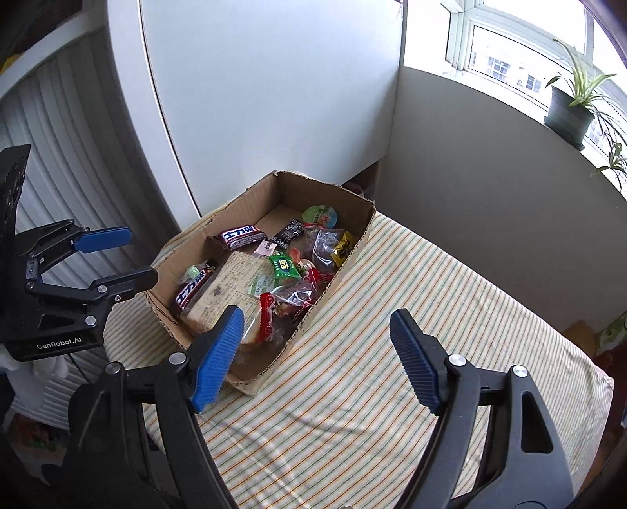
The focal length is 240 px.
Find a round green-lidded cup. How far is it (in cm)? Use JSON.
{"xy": [321, 215], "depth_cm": 32.7}
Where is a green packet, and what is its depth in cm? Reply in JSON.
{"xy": [284, 266], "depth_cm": 24.5}
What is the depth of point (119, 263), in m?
0.373
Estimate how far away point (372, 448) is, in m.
0.163
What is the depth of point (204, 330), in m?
0.210
